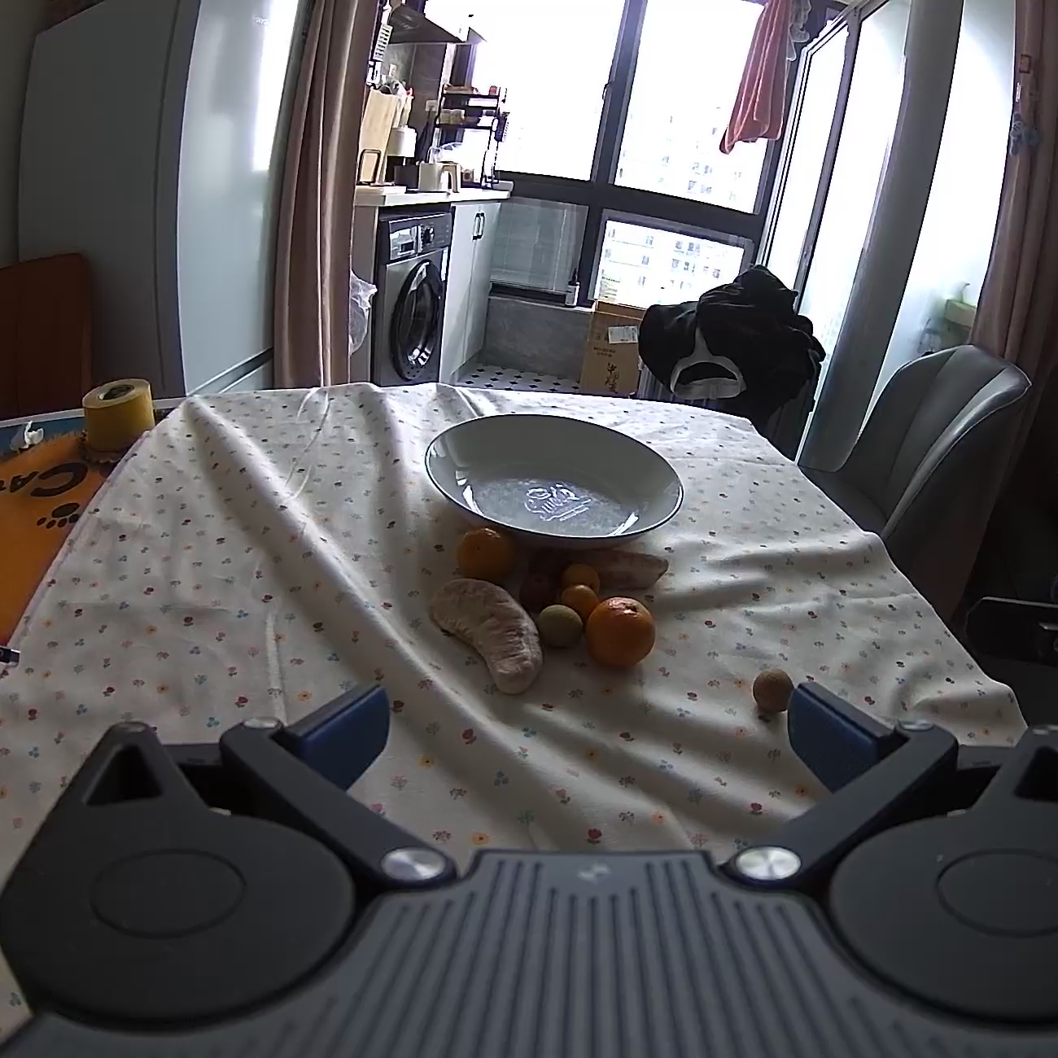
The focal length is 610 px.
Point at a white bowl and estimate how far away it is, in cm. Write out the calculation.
Position in the image: (565, 483)
Edges: (430, 443), (673, 515)
Size in the image = √((673 − 430)² + (515 − 443)²) = 253 px
True size ≈ 20.6 cm
Distance from the camera = focal length × true size ÷ size in the image = 610 × 20.6 ÷ 253 = 49.7 cm
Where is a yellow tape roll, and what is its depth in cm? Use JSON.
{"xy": [117, 417], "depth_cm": 45.7}
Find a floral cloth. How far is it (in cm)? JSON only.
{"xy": [266, 553], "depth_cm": 38.6}
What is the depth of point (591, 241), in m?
2.774
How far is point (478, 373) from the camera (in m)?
2.869
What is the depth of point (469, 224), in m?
2.268
